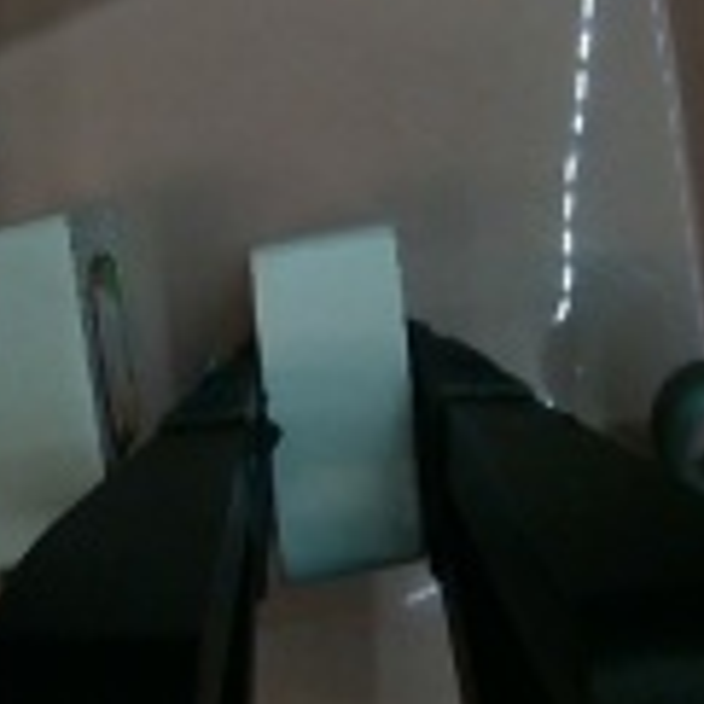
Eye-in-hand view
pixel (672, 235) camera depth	17 centimeters
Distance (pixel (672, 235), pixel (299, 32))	7 centimeters
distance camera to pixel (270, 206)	17 centimeters
